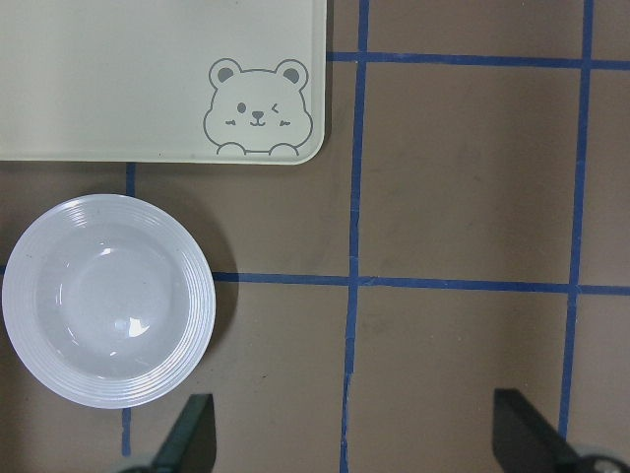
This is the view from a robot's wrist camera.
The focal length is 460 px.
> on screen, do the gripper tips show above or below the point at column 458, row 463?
above
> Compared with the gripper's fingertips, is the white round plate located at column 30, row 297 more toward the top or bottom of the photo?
top
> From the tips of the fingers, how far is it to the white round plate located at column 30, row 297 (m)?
0.445 m
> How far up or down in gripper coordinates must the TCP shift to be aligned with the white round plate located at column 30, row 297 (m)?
down: 0.037 m
